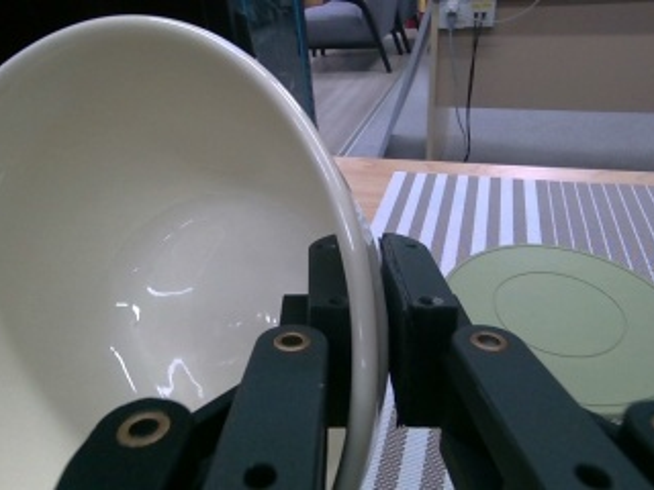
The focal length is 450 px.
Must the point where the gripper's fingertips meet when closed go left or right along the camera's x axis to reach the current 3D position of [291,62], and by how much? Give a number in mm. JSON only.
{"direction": "left", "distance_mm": 169}

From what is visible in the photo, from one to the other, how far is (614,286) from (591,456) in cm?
32.9

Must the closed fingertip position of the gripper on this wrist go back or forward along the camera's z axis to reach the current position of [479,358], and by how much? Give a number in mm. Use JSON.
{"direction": "back", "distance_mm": 47}

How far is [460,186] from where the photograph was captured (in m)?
0.47

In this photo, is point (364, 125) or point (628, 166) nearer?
point (628, 166)

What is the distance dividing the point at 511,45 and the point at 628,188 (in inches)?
46.07

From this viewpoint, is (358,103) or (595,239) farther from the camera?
(358,103)

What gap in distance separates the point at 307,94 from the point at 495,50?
0.94 meters

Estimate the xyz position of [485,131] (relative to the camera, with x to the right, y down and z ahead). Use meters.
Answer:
(0.808, -0.578, 2.257)

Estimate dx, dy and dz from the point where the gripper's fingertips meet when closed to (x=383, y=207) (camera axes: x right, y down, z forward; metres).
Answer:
(0.048, -0.045, 0.341)

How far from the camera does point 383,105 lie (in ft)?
8.70

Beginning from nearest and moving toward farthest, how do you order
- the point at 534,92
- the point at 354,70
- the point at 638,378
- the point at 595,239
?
1. the point at 638,378
2. the point at 595,239
3. the point at 534,92
4. the point at 354,70

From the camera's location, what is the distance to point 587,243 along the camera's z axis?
1.223ft

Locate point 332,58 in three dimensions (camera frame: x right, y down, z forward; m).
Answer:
(0.045, -1.578, 3.740)

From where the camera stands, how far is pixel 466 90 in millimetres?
1543

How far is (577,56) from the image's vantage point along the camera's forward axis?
1.38 meters

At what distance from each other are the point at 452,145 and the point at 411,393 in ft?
6.03

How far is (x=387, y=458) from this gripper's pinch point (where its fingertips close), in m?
0.17

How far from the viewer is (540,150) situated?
204.6cm

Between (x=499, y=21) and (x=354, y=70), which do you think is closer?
(x=499, y=21)

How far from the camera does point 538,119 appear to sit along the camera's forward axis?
2.32m

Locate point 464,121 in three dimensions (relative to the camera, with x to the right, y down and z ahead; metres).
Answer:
(0.516, -0.462, 1.655)

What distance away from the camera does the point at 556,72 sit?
1.42 metres

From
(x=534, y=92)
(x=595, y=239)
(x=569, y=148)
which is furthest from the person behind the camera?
(x=569, y=148)

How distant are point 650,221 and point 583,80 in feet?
4.15

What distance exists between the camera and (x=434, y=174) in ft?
1.64

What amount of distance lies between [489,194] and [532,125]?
2.10m
